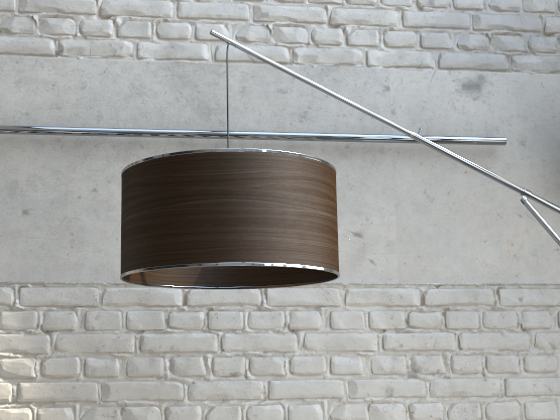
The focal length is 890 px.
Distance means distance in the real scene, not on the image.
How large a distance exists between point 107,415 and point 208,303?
489 millimetres

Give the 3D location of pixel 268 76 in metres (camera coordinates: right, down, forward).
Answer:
(-0.04, -0.47, 3.16)

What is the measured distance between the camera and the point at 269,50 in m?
3.18

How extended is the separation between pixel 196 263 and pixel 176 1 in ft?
4.75

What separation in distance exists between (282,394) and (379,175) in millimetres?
835

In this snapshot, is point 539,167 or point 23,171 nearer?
point 23,171

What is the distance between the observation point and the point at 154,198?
6.83 feet

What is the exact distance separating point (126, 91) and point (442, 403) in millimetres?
1517

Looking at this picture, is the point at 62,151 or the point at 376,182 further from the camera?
the point at 376,182

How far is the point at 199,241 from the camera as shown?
202cm

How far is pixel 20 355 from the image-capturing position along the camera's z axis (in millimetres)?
2830

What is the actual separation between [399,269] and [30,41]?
1.49 m

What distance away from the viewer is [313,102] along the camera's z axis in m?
3.17

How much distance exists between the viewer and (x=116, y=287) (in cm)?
293

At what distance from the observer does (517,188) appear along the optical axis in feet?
8.94

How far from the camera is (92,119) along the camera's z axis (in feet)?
9.88

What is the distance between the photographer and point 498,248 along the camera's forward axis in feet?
10.5

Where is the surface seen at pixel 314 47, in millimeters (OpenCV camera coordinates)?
(121, -582, 3221)

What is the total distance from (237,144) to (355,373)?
0.88 meters

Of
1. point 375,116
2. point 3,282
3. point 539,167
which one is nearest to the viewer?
point 375,116

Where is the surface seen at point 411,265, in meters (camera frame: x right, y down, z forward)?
(0.45, 0.19, 3.13)

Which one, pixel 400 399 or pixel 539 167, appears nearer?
pixel 400 399

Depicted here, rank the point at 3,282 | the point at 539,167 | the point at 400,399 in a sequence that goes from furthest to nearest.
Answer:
the point at 539,167
the point at 400,399
the point at 3,282
